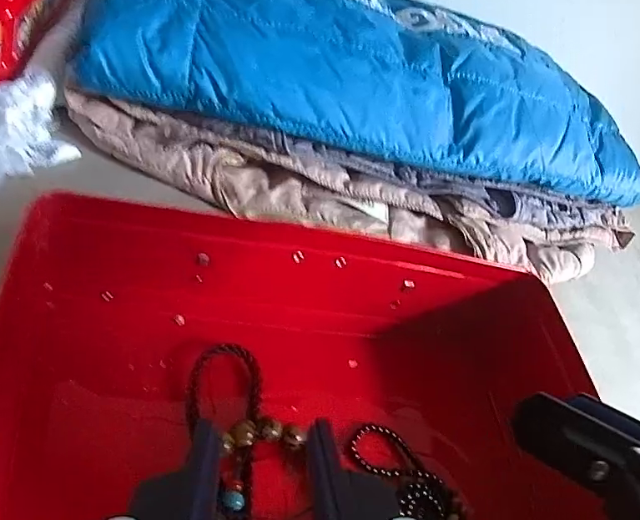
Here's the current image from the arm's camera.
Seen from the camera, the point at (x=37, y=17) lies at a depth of 32.2cm.
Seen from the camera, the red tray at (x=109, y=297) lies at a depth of 22.2cm.
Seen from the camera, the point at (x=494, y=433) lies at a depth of 26.3cm.
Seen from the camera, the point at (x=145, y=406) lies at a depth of 20.2cm.
